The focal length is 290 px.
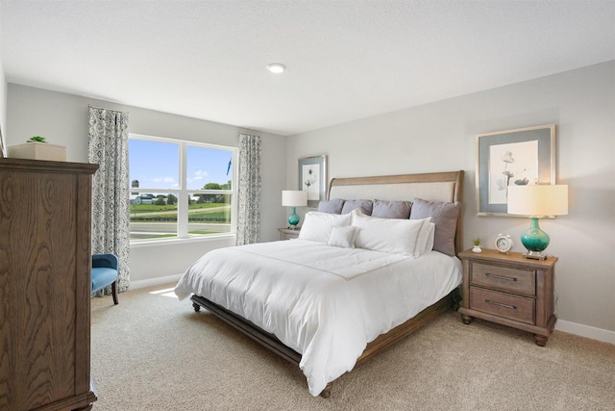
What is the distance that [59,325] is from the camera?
1021 mm

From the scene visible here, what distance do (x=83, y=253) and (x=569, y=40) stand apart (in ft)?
11.3

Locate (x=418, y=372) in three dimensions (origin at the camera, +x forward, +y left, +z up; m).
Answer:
(2.18, -0.82, -1.23)

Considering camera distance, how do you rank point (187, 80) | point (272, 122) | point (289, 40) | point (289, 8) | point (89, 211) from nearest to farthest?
point (89, 211) < point (289, 8) < point (289, 40) < point (187, 80) < point (272, 122)

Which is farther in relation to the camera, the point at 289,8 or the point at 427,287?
the point at 427,287

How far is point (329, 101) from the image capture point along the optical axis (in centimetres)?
377

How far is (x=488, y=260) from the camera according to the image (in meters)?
2.83

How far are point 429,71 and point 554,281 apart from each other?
8.00 feet

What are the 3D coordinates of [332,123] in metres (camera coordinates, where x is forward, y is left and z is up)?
(4.89, -0.42, 1.36)

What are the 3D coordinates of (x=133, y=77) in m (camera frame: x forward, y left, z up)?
(3.03, 1.80, 1.32)

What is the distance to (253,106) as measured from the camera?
3963 millimetres

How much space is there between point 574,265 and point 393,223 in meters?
1.72

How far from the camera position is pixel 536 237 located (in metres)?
2.73

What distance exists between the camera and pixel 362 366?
2.25 meters

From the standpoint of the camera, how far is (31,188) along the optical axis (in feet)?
3.20

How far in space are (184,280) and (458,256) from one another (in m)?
2.98

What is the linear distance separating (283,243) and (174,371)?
1826 mm

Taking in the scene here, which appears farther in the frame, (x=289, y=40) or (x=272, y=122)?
(x=272, y=122)

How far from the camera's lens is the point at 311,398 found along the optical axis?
1.90 m

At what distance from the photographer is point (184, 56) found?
2576mm

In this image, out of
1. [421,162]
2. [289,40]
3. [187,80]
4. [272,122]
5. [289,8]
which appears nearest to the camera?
[289,8]

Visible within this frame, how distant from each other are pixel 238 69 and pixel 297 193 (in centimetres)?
254

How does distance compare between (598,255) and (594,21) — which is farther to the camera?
(598,255)
